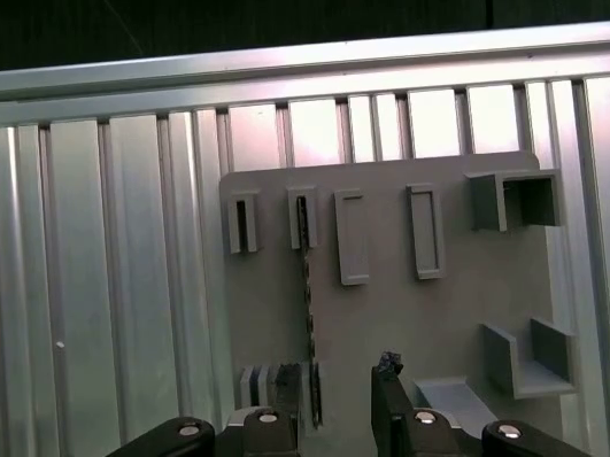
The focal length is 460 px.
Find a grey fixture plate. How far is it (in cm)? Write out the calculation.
Pixel: (492, 281)
Endpoints: (230, 319), (549, 293)
Span in pixels = sqrt((549 - 230)**2 + (319 - 293)**2) = 320 px
Real span ~ 20.6 cm
Depth = focal length * real span / span in pixels = 460 * 20.6 / 320 = 29.6 cm
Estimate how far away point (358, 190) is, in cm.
28.4
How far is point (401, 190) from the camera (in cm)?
29.1
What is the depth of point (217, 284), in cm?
29.5
